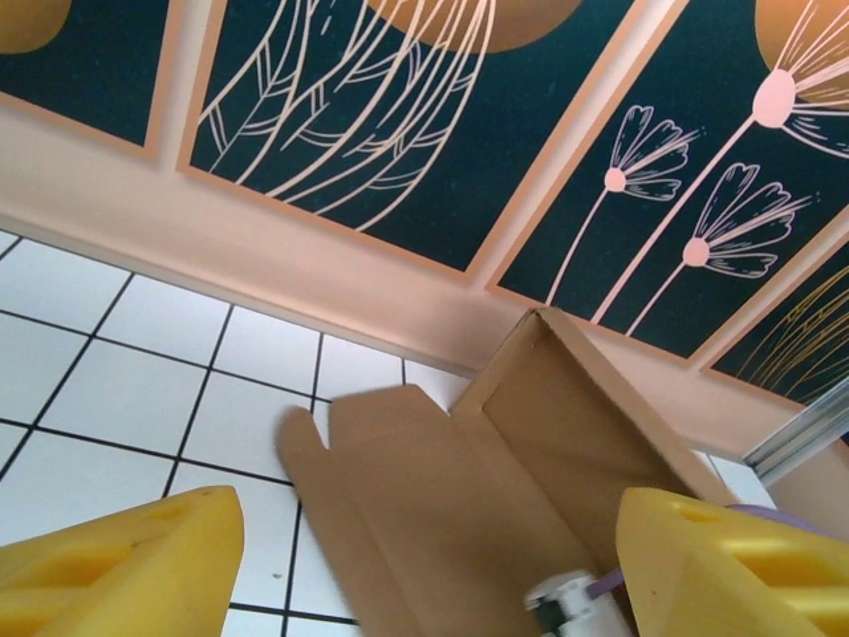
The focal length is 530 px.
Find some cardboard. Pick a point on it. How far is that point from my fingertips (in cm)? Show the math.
Where the fingertips would meet: at (429, 512), depth ≈ 9.4 cm
Cardboard: at (443, 514), depth ≈ 47.9 cm
Forward = object depth − fingertip depth = 47.9 − 9.4 = 38.5 cm
Right of the fingertips ≈ 1.9 cm
Down from the fingertips ≈ 14.2 cm
Total distance = √(forward² + right² + down²) = √(38.5² + 1.9² + 14.2²) = 41.1 cm
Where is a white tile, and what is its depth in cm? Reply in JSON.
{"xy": [48, 284], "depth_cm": 46.8}
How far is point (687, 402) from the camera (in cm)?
76.9
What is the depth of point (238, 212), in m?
0.54
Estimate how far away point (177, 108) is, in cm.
47.3
